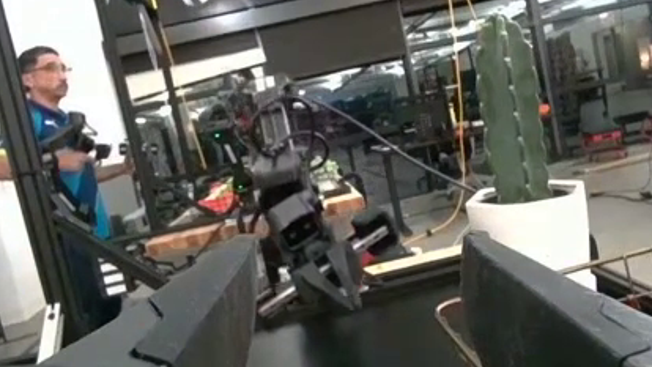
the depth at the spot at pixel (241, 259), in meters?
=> 0.09 m.
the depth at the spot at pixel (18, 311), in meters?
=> 3.72 m.
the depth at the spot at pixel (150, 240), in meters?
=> 1.88 m.
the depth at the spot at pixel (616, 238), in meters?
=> 3.31 m.
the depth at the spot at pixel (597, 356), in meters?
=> 0.06 m.
